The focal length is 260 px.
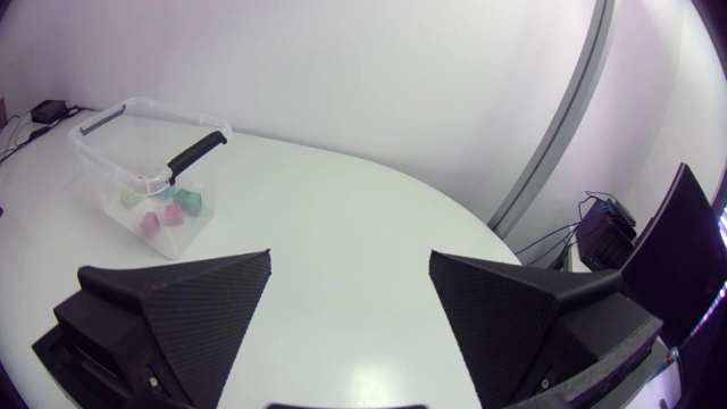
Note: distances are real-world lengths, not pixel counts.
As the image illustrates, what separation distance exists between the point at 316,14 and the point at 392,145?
1.420 ft

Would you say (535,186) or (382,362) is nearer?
(382,362)

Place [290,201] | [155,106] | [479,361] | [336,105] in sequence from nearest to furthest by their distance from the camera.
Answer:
[479,361], [155,106], [290,201], [336,105]

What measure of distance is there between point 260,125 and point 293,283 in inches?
19.48

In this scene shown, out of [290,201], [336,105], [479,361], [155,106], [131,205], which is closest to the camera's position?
[479,361]

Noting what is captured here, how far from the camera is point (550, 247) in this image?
1.058m

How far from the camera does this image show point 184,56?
21.34 inches

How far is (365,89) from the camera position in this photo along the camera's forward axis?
650mm

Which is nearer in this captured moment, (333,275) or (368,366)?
(368,366)

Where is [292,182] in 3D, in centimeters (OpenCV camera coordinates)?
(-13.8, -2.1, 57.8)

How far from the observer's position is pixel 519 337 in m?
0.046

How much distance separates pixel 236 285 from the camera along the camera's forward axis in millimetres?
72

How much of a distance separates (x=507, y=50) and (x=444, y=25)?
0.209m

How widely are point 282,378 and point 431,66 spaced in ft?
2.408

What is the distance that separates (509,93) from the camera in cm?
64.8

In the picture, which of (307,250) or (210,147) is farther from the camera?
(307,250)

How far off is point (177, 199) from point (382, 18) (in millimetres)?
587

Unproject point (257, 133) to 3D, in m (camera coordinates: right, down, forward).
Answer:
(-0.283, -0.171, 0.713)

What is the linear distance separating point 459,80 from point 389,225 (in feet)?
1.476

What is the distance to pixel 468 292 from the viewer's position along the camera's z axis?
0.073 m

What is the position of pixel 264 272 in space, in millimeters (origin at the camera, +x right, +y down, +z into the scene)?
(-34, 31, 93)

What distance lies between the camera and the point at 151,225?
0.903 ft

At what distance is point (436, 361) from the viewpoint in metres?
0.322
